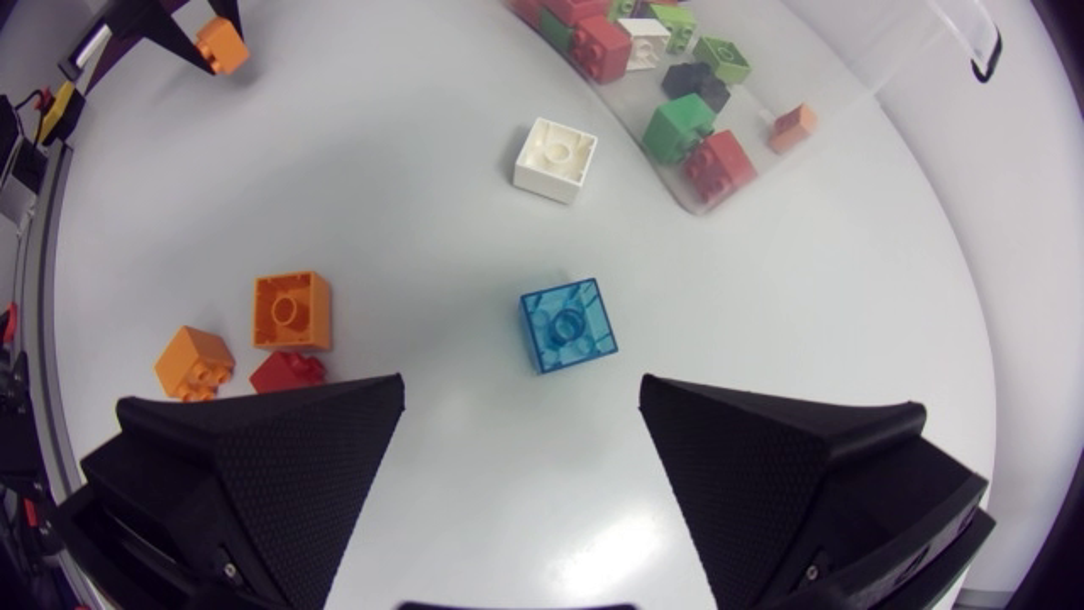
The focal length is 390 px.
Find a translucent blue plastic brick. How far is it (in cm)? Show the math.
Position in the image: (566, 319)
Opposite edges: (556, 287), (578, 364)
Size in pixels = sqrt((578 - 556)^2 + (364 - 287)^2) = 80 px
Physical size: about 3.2 cm
Distance from the camera = focal length * physical size / size in pixels = 390 * 3.2 / 80 = 15.6 cm
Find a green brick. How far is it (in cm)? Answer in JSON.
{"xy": [683, 119], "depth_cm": 15.8}
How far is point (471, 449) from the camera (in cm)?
15.2
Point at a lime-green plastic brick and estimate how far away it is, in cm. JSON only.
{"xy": [674, 16], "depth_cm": 12.0}
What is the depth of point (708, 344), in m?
0.174
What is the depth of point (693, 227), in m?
0.192
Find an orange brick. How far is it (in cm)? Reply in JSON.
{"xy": [209, 361], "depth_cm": 12.9}
